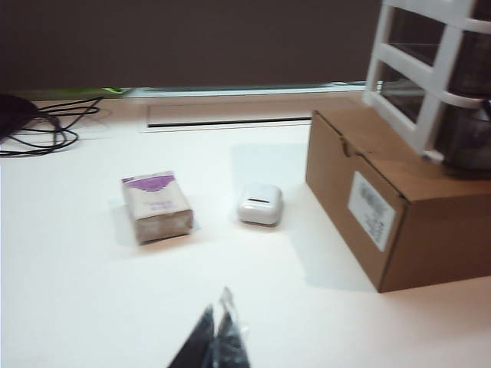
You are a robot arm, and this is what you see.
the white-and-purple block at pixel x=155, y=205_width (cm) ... 5.2
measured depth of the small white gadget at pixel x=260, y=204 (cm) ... 33.4
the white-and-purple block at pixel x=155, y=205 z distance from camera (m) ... 0.319
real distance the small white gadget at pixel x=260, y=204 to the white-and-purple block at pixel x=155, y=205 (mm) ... 98
